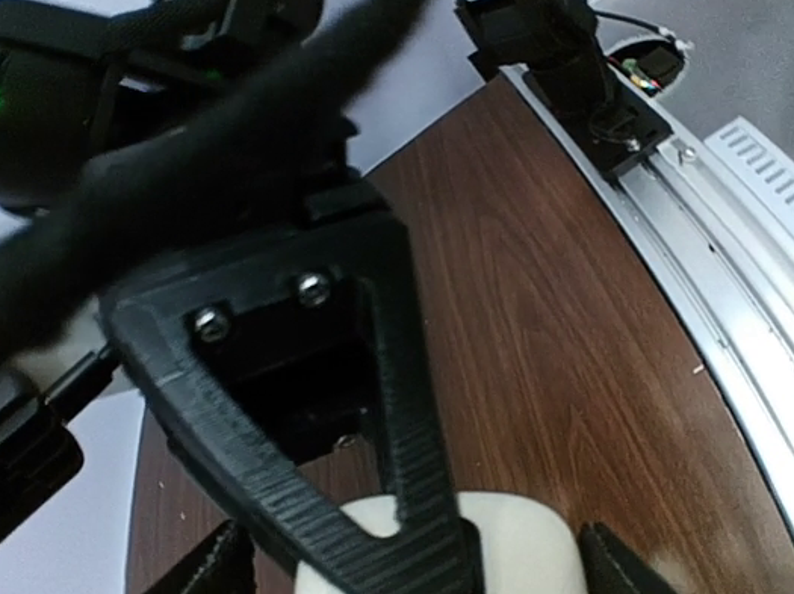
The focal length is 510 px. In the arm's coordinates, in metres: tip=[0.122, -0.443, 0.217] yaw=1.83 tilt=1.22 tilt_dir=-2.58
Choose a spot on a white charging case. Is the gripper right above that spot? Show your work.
White charging case: at (533, 569)
Going straight down, the gripper lands at: (413, 552)
Offset right in the image ≈ 0.027 m
Offset up in the image ≈ -0.007 m
Image right, in the arm's axes = (cos(yaw), sin(yaw)) = (cos(1.83), sin(1.83)) = (-0.256, 0.967)
Image up, in the arm's axes = (-sin(yaw), cos(yaw)) = (-0.967, -0.256)
Move = offset right × image right + offset up × image up = 0.027 × (-0.256, 0.967) + (-0.007) × (-0.967, -0.256) = (0.000, 0.028) m
Target = tip + move = (0.122, -0.443) + (0.000, 0.028) = (0.122, -0.415) m
Length of the move = √(0.000² + 0.028²) = 0.028 m
Lined up (within 0.02 m)? 0.028 ≥ 0.02, so no
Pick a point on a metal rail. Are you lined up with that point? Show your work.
Metal rail: at (756, 304)
Going straight down, the gripper lands at: (413, 552)
Offset right in the image ≈ 0.095 m
Offset up in the image ≈ 0.135 m
Image right, in the arm's axes = (cos(yaw), sin(yaw)) = (cos(1.83), sin(1.83)) = (-0.256, 0.967)
Image up, in the arm's axes = (-sin(yaw), cos(yaw)) = (-0.967, -0.256)
Move = offset right × image right + offset up × image up = 0.095 × (-0.256, 0.967) + 0.135 × (-0.967, -0.256) = (-0.155, 0.057) m
Target = tip + move = (0.122, -0.443) + (-0.155, 0.057) = (-0.033, -0.386) m
Length of the move = √((-0.155)² + 0.057²) = 0.165 m
Lined up (within 0.02 m)? 0.165 ≥ 0.02, so no
